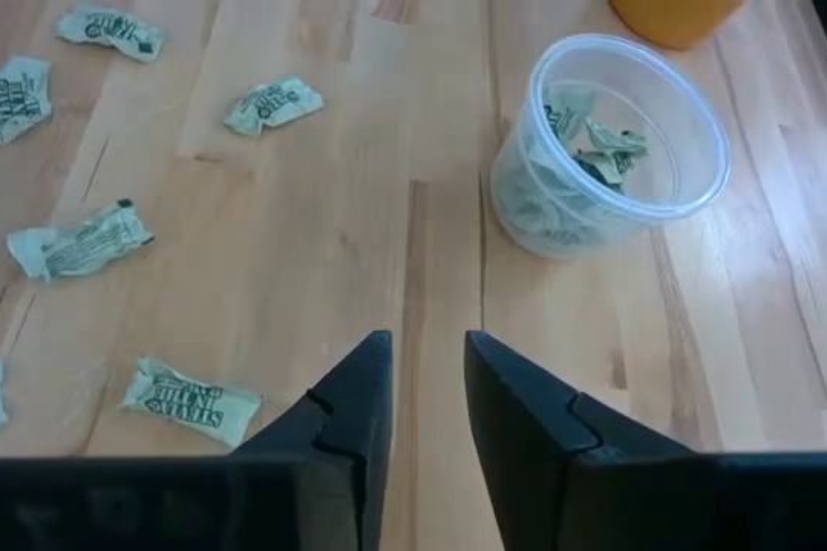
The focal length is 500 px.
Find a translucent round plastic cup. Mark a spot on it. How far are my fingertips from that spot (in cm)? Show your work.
Where the fingertips would meet: at (440, 356), depth ≈ 10.9 cm
Translucent round plastic cup: at (567, 215), depth ≈ 24.1 cm
Forward = object depth - fingertip depth = 24.1 - 10.9 = 13.2 cm
Right of the fingertips ≈ 7.4 cm
Down from the fingertips ≈ -4.6 cm
Distance = √(forward² + right² + down²) = √(13.2² + 7.4² + (-4.6)²) = 15.8 cm
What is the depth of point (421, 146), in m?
0.307
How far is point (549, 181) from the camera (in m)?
0.232
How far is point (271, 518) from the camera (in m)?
0.037
